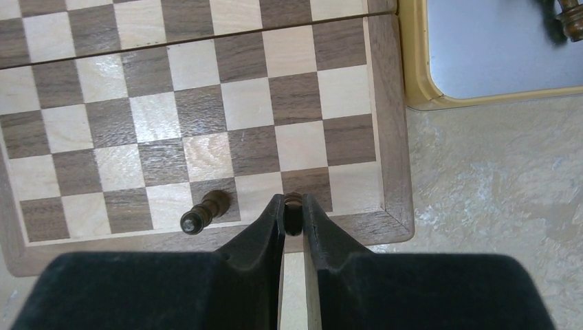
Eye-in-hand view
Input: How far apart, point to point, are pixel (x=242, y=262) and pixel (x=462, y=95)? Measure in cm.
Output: 19.6
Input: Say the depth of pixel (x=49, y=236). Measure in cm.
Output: 20.8
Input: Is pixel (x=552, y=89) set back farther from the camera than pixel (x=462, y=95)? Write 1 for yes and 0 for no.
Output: 0
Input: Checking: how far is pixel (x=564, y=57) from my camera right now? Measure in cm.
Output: 19.7
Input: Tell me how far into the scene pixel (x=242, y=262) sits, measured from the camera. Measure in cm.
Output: 6.9
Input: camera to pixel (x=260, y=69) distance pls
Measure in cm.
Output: 18.6
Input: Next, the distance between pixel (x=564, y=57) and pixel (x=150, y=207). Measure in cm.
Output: 29.5
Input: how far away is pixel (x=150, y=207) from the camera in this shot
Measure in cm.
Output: 20.1
